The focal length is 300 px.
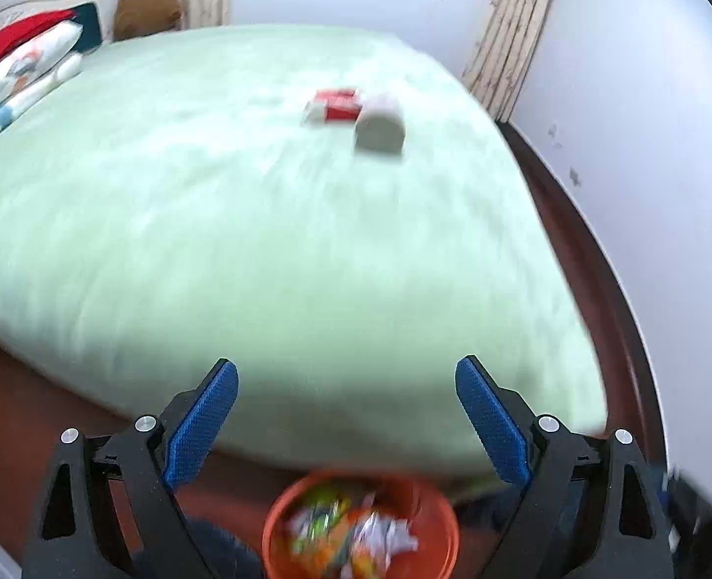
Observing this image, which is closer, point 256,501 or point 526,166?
point 256,501

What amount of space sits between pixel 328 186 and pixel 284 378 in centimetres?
15.1

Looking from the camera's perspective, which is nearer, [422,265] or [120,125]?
[422,265]

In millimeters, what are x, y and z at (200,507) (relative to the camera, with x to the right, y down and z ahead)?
(-305, 437, 428)

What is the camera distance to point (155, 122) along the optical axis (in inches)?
11.10

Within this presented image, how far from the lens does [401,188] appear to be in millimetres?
247

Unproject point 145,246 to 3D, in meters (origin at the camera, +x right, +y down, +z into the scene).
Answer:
(-0.143, -0.029, 0.170)

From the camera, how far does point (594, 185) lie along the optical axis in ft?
3.723

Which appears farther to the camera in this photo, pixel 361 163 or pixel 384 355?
pixel 361 163

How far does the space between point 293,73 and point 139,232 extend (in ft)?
1.472

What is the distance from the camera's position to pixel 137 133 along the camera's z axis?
26.3 centimetres

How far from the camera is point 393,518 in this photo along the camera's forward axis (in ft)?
1.274

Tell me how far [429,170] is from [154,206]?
250mm

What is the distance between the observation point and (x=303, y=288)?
0.174 m

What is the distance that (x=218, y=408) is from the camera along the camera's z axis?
9.4 centimetres

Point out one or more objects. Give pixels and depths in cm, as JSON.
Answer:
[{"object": "red-and-white carton", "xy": [334, 105], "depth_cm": 28.5}]

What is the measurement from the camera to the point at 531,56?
1.426 meters

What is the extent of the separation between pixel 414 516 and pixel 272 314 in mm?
412
